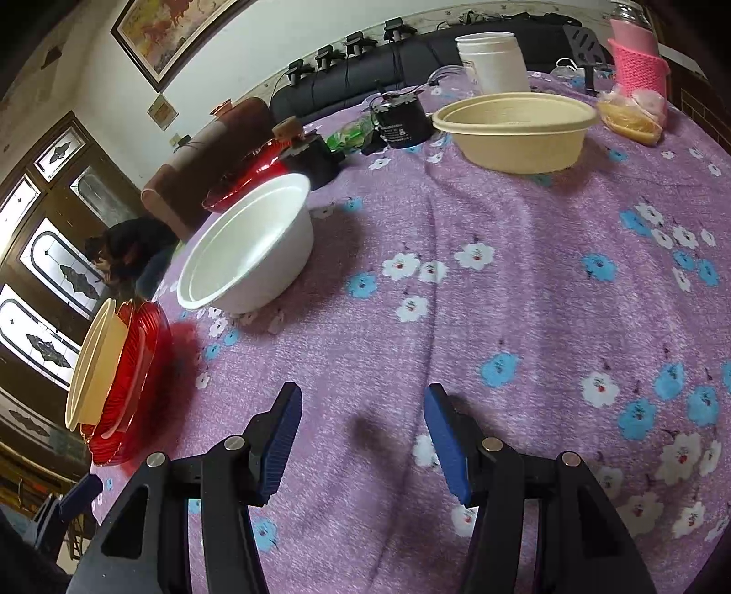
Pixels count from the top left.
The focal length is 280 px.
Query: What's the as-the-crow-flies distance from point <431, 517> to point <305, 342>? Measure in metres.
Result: 0.129m or so.
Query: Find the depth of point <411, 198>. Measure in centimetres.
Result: 21.4cm, roughly.
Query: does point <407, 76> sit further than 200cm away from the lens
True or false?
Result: False.
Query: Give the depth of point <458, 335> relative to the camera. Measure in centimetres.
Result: It's 13.9cm away.
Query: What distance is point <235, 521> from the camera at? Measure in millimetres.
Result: That's 46mm.
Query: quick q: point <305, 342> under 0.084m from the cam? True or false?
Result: False.
